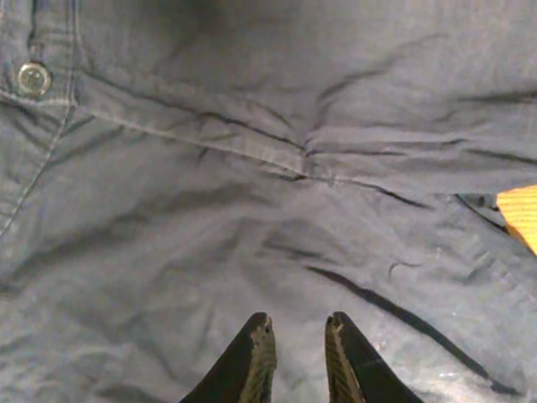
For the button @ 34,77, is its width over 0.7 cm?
yes
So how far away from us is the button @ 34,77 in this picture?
20.6 cm
